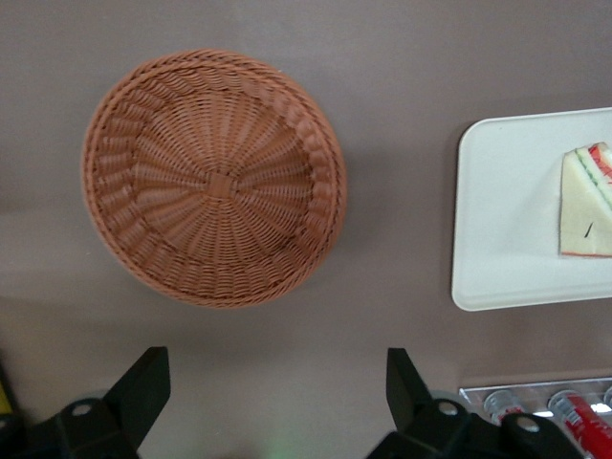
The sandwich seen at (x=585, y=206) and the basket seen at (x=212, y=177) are 48.5 cm apart.
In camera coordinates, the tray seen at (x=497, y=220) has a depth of 49.5 cm.
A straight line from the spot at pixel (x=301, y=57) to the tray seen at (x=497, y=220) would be 32.7 cm long.
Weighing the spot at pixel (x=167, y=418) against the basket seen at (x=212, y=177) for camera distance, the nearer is the basket seen at (x=212, y=177).
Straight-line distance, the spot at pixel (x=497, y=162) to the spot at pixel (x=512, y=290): 19.2 cm.
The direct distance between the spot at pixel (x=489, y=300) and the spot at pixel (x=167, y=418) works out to 53.5 cm.
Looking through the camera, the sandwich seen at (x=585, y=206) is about 48.7 cm away.
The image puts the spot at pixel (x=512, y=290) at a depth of 53.3 cm.
